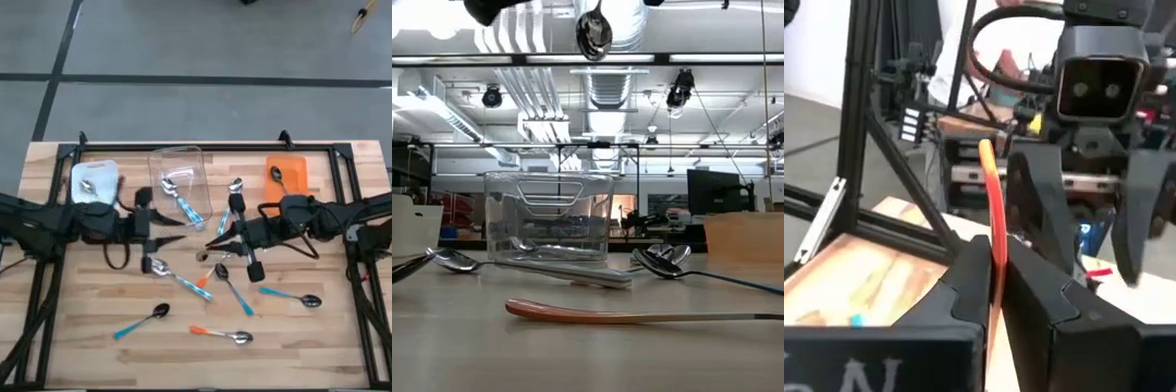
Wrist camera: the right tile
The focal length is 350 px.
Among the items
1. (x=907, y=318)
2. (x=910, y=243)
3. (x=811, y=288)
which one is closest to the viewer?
(x=907, y=318)

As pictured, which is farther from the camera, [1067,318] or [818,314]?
[818,314]

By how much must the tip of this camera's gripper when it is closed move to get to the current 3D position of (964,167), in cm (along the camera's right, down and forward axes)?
(-1.7, -3.6, 11.6)

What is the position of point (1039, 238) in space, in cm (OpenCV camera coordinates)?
(3.0, 2.2, 18.5)

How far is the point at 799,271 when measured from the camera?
531mm

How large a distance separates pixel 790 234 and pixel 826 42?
2.78 m

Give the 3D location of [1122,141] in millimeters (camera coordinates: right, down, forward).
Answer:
(89, -35, 225)

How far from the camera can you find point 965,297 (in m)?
0.07

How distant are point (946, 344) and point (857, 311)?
19.91 inches

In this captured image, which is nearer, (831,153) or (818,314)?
(818,314)

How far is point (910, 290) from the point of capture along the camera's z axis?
0.55m

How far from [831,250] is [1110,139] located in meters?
0.52

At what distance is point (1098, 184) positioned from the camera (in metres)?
0.22

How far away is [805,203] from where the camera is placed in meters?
0.69

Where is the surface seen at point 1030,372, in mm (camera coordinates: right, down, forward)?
(11, 38, 76)

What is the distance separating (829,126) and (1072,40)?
4.01 metres

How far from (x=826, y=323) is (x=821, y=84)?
14.072 ft

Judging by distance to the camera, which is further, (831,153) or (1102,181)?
(831,153)

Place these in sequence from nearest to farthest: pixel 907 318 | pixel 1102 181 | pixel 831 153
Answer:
1. pixel 907 318
2. pixel 1102 181
3. pixel 831 153

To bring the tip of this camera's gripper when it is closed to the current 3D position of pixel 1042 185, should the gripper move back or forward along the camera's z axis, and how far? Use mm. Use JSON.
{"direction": "forward", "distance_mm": 80}

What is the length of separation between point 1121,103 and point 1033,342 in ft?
0.59

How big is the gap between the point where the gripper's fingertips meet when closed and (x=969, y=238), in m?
0.63

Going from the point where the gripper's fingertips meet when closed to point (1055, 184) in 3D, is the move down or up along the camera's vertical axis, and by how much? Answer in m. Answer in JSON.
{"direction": "up", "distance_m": 0.024}

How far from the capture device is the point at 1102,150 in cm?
21.7

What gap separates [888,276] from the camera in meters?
0.57

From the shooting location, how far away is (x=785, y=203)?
683 mm

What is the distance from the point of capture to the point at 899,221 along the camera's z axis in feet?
2.22
